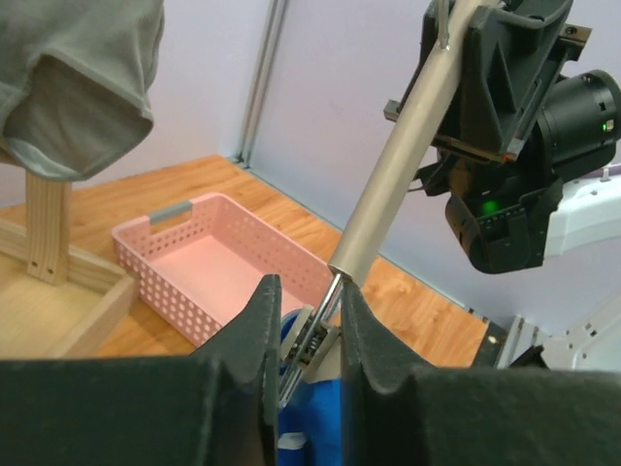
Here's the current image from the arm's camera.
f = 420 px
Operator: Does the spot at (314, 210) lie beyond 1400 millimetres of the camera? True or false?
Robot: false
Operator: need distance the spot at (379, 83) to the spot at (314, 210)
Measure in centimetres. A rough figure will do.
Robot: 33 centimetres
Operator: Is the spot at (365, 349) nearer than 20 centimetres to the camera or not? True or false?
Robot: true
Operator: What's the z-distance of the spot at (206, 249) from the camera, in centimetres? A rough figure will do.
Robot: 71 centimetres
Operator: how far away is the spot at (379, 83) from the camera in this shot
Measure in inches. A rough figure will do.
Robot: 33 inches
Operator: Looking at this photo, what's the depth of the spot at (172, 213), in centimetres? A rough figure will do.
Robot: 63 centimetres
